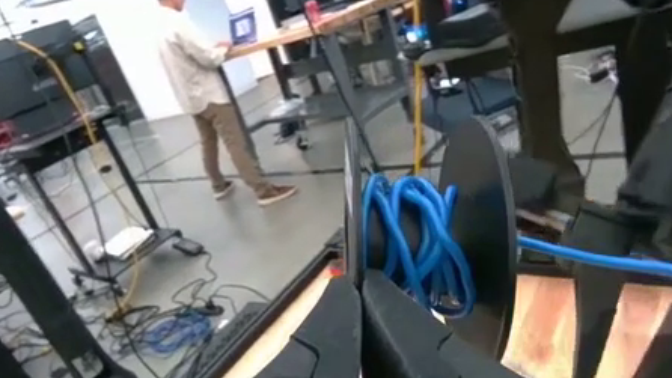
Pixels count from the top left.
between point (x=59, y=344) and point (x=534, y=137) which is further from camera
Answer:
Point (x=59, y=344), I'd say.
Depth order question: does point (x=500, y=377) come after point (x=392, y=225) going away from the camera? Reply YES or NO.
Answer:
NO
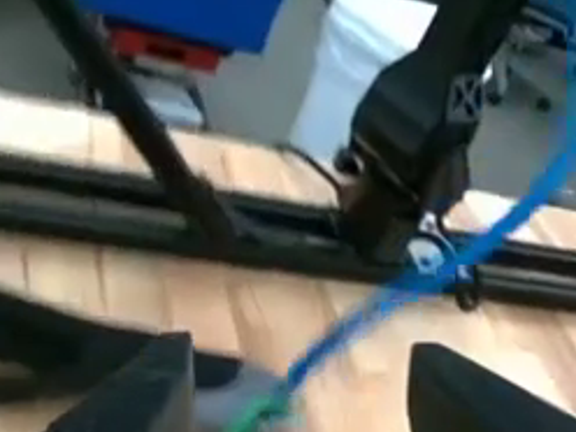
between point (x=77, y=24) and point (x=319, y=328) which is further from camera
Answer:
Point (x=319, y=328), I'd say.
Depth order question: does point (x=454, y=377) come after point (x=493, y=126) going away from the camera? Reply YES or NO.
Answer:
NO
